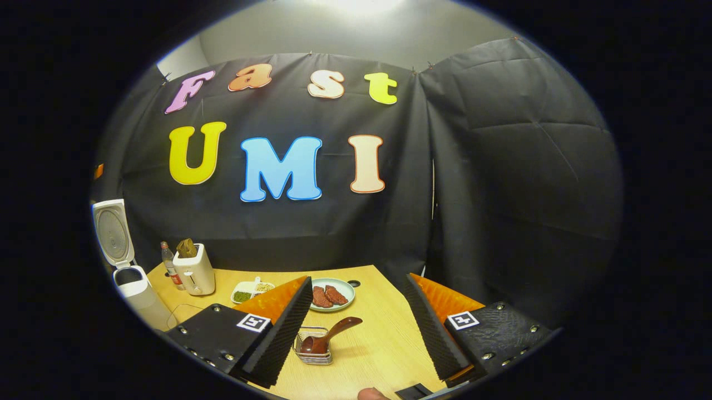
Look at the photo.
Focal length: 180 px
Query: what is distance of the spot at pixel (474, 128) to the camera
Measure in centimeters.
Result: I'd estimate 64.0 centimetres.
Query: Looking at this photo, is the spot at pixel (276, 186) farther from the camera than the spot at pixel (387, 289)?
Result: Yes
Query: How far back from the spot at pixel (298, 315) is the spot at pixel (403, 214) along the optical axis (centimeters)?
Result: The spot at pixel (403, 214) is farther by 75.7 centimetres.
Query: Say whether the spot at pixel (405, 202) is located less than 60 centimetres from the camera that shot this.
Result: No
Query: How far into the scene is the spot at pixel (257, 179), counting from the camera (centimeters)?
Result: The spot at pixel (257, 179) sits about 66.5 centimetres away.
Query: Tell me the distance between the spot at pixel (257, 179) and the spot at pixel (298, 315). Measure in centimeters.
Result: 71.5 centimetres
